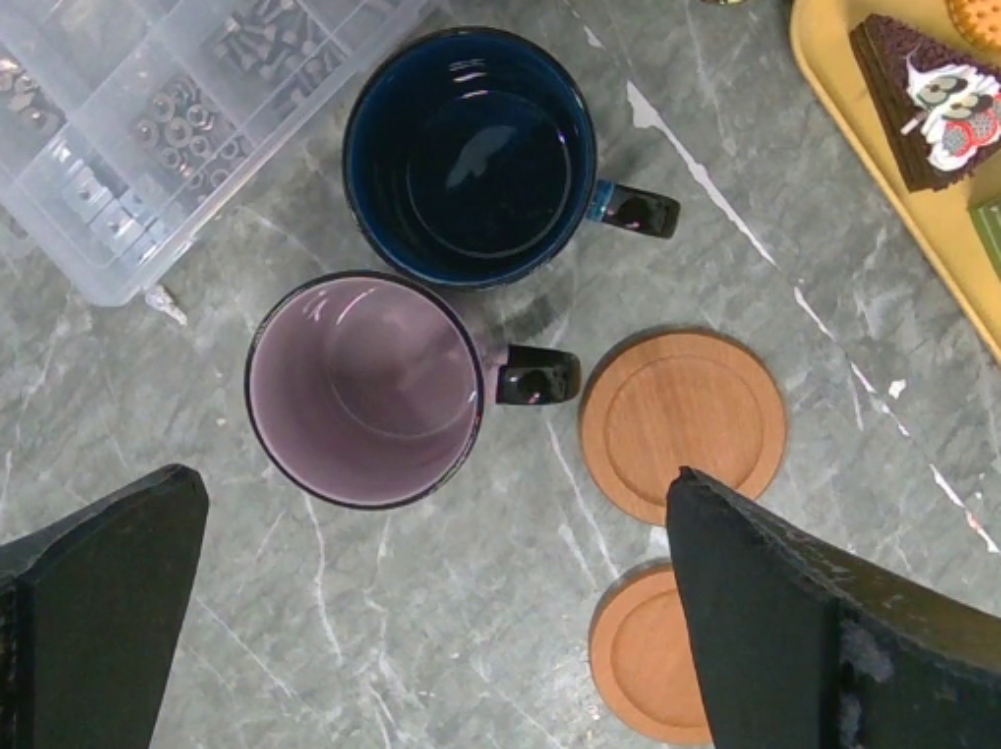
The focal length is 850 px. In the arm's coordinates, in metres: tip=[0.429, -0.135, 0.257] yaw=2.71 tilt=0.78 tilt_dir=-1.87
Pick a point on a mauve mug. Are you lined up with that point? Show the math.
Mauve mug: pixel (364, 390)
Going straight down, the gripper lands at: (508, 374)
Error right in the image ≈ -0.072 m
Error up in the image ≈ -0.016 m
Image right, in the arm's axes = (cos(yaw), sin(yaw)) = (cos(2.71), sin(2.71)) = (-0.908, 0.418)
Image up, in the arm's axes = (-sin(yaw), cos(yaw)) = (-0.418, -0.908)
Move = error right · image right + error up · image up = -0.072 · (-0.908, 0.418) + (-0.016) · (-0.418, -0.908) = (0.072, -0.016) m
Goal = tip + move = (0.429, -0.135) + (0.072, -0.016) = (0.501, -0.151) m
Distance to move = √(0.072² + (-0.016)²) = 0.074 m
Lined up (within 0.02 m)? 0.074 ≥ 0.02, so no
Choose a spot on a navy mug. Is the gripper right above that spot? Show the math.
Navy mug: pixel (469, 154)
Going straight down, the gripper lands at: (508, 374)
Error right in the image ≈ -0.024 m
Error up in the image ≈ 0.089 m
Image right, in the arm's axes = (cos(yaw), sin(yaw)) = (cos(2.71), sin(2.71)) = (-0.908, 0.418)
Image up, in the arm's axes = (-sin(yaw), cos(yaw)) = (-0.418, -0.908)
Move = error right · image right + error up · image up = -0.024 · (-0.908, 0.418) + 0.089 · (-0.418, -0.908) = (-0.015, -0.091) m
Goal = tip + move = (0.429, -0.135) + (-0.015, -0.091) = (0.414, -0.226) m
Distance to move = √((-0.015)² + (-0.091)²) = 0.092 m
Lined up (within 0.02 m)? 0.092 ≥ 0.02, so no
